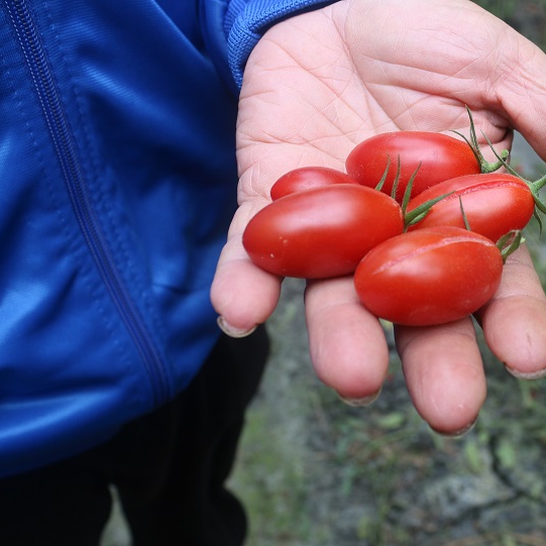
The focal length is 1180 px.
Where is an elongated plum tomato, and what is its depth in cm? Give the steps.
Pixel: (321, 230)
Edge pixels: (246, 248), (400, 212)
Span in pixels = √((400 - 246)² + (248 - 212)²) = 158 px
True span ≈ 4.3 cm
Depth = focal length × true span / span in pixels = 1180 × 4.3 / 158 = 32.1 cm
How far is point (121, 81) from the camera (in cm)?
33.5
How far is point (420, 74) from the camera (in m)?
0.369
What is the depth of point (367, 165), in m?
0.350
